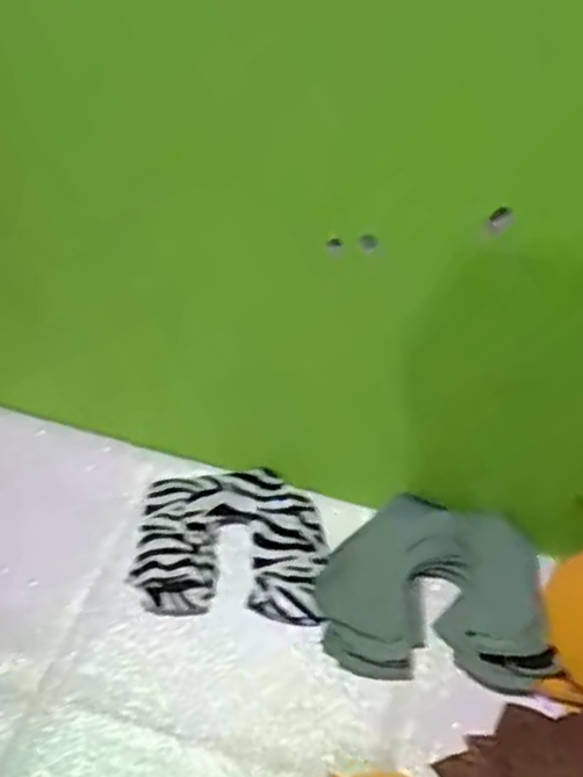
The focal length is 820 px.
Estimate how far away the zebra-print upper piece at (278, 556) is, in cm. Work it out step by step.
Edges: (134, 551), (329, 551)
True span ~ 17.6 cm
Span in pixels = 329 - 134 = 195 px
Distance = focal length * true span / span in pixels = 820 * 17.6 / 195 = 74.0 cm
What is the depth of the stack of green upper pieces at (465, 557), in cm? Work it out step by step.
Edges: (315, 598), (541, 598)
True span ~ 18.9 cm
Span in pixels = 541 - 315 = 226 px
Distance = focal length * true span / span in pixels = 820 * 18.9 / 226 = 68.6 cm
